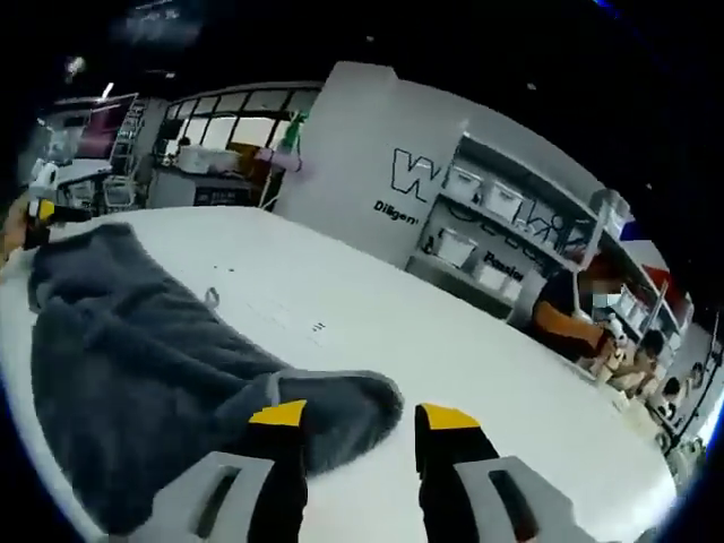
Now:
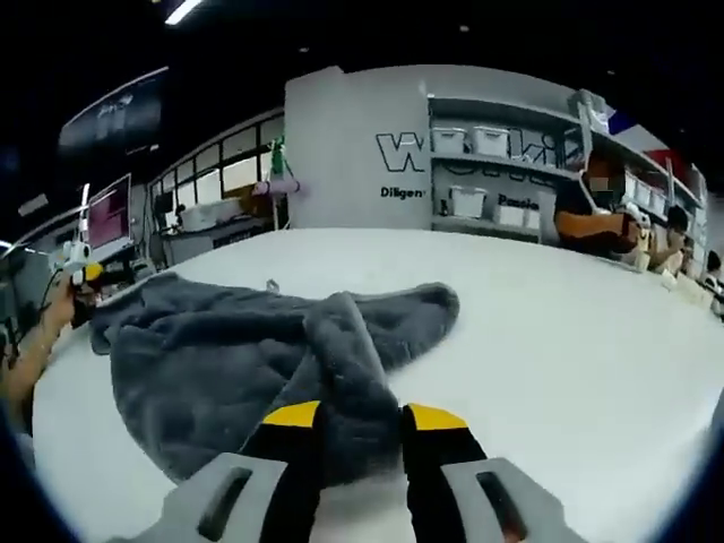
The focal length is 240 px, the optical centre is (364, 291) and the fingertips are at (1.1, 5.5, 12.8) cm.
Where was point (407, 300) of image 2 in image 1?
[348, 387]
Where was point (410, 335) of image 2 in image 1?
[335, 441]
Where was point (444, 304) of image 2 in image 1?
[384, 410]
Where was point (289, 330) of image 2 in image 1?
[207, 388]
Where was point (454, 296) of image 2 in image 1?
[399, 404]
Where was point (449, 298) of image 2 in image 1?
[394, 405]
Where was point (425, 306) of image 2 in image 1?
[364, 404]
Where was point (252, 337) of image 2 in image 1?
[167, 378]
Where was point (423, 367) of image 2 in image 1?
[339, 480]
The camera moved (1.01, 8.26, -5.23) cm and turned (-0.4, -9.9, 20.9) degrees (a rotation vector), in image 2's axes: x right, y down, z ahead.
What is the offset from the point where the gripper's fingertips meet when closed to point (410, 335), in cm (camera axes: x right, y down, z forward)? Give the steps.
In image 1: (335, 441)
Lens distortion: too large to triangulate
Depth by eye ~ 22.3 cm
Right of the camera ~ 4.4 cm
Down from the camera ~ 4.2 cm
Offset = (right, down, depth) - fingertips = (4.4, 4.2, 22.3) - (1.1, 5.5, 12.8) = (3.3, -1.3, 9.5) cm
Between the fingers? no
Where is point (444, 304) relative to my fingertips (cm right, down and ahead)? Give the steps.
In image 1: (384, 410)
Lens distortion: too large to triangulate
Depth by eye ~ 27.2 cm
Right of the camera ~ 9.4 cm
Down from the camera ~ 1.6 cm
Offset = (right, down, depth) - fingertips = (9.4, 1.6, 27.2) - (1.1, 5.5, 12.8) = (8.3, -3.9, 14.4) cm
Between the fingers? no
